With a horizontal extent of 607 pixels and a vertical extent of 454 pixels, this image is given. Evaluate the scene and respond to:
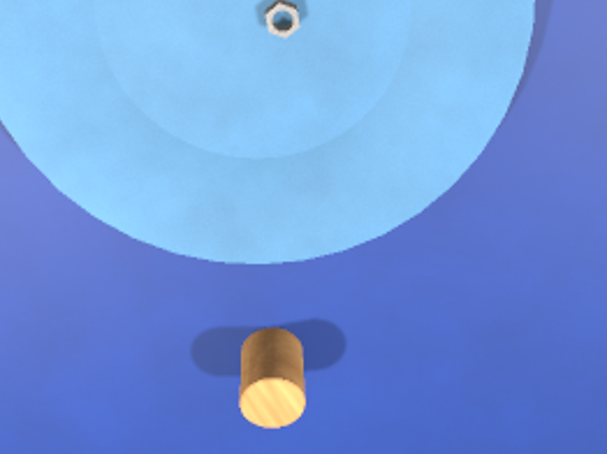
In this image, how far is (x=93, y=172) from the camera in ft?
1.321

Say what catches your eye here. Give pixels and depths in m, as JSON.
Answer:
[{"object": "cylinder", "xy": [272, 378], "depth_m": 0.432}, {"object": "nut", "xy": [281, 8], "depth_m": 0.371}]

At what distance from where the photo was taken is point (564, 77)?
0.402 meters

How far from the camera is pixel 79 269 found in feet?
1.458

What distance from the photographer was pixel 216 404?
1.612ft

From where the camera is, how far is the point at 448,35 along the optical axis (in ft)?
1.249
